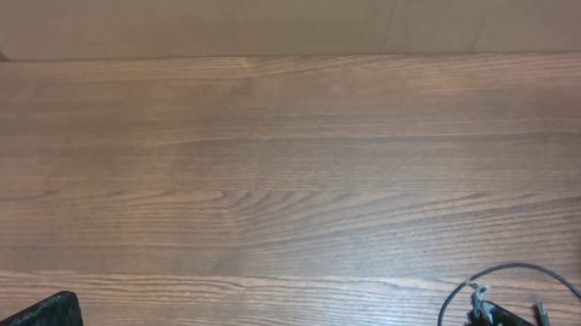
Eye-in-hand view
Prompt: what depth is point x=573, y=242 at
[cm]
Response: 52.6 cm

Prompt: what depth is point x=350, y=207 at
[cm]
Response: 55.7 cm

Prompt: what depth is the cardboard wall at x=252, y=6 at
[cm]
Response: 60.3 cm

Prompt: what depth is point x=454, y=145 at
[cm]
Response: 59.9 cm

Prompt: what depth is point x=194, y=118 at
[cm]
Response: 63.5 cm

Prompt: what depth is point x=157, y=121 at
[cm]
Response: 63.5 cm

